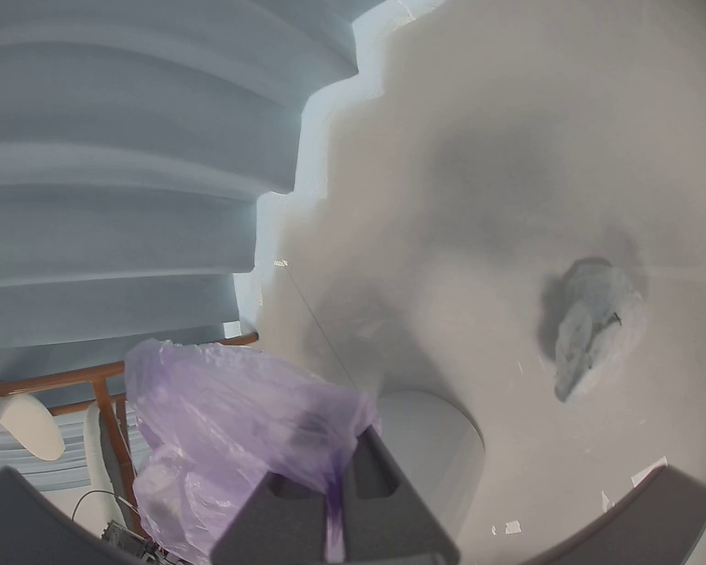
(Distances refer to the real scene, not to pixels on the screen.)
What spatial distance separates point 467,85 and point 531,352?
0.279m

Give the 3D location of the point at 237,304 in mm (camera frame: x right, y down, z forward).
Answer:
(-289, 55, 552)

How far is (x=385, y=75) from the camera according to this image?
255mm

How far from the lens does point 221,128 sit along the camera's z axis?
0.253 m

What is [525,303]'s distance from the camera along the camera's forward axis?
199 millimetres

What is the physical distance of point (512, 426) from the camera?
0.204m

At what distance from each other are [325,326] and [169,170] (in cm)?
32.2

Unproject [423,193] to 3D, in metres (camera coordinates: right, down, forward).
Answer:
(0.078, -0.098, 0.250)

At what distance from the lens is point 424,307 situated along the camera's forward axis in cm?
26.6

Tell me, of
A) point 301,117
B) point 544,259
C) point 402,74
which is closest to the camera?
point 544,259

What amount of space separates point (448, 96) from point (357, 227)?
19.5 cm

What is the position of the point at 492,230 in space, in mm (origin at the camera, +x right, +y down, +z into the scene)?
(136, -50, 211)

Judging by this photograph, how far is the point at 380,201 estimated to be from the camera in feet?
0.944

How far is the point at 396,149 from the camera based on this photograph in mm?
264

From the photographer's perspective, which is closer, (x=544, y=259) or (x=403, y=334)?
(x=544, y=259)

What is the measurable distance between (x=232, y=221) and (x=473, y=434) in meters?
0.507

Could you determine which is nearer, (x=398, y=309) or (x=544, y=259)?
(x=544, y=259)

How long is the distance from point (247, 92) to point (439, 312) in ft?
1.265

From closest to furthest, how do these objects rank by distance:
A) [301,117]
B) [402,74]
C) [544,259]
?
[544,259], [402,74], [301,117]

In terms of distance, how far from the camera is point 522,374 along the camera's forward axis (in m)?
0.200

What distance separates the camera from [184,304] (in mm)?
454

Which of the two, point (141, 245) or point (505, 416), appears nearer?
point (505, 416)

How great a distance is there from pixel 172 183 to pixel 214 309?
1.000 ft
